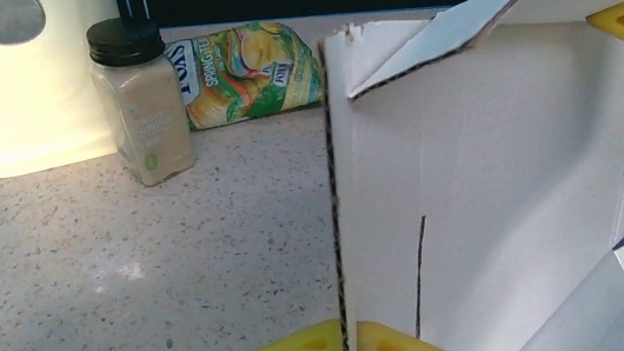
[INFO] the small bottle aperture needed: 4.9 centimetres
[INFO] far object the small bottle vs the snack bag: The snack bag
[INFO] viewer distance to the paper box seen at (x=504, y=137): 13.1 centimetres
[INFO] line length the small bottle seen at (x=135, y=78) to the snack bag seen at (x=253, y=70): 13.2 centimetres
